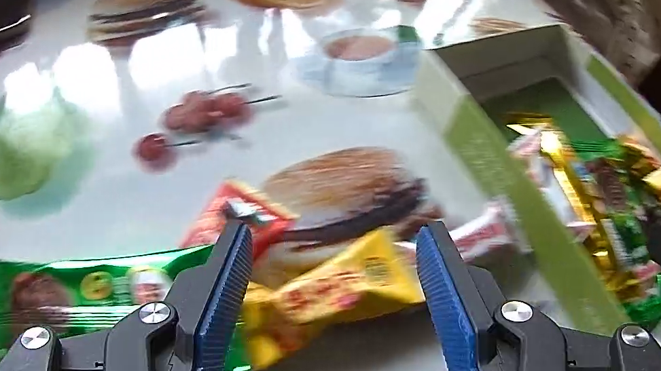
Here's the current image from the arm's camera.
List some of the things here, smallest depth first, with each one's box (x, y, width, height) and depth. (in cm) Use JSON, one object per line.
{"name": "yellow candy wrapper", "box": [240, 229, 184, 140], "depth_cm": 16.2}
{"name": "red candy wrapper", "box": [179, 180, 118, 80], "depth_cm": 17.7}
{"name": "red candy wrapper", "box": [450, 198, 79, 64], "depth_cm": 18.6}

